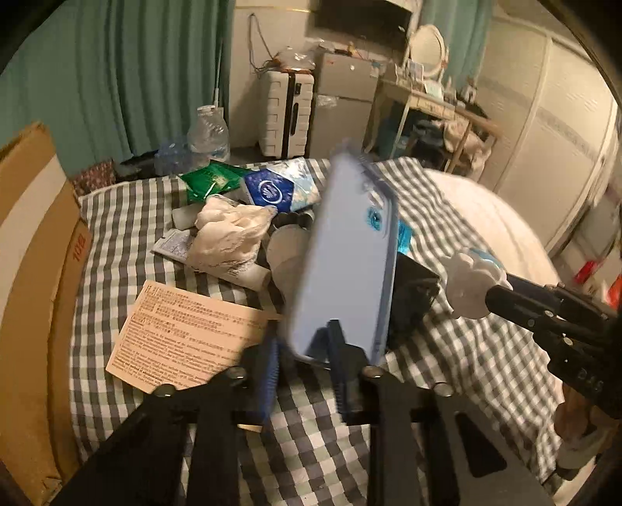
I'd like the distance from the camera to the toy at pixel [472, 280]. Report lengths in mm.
125mm
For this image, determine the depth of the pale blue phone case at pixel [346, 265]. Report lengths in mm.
137mm
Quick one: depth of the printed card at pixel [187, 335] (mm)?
125mm
